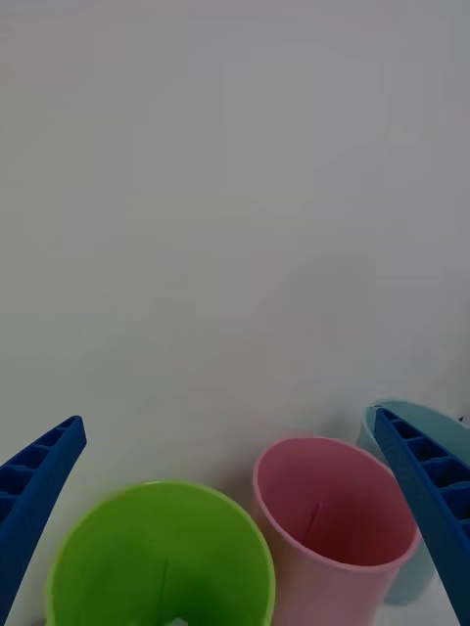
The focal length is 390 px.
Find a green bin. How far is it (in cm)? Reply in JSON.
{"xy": [162, 553], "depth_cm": 38.2}
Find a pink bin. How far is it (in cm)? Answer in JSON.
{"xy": [335, 533], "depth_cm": 47.7}
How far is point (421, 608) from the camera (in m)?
0.507
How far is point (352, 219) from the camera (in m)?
0.465
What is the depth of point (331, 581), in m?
0.320
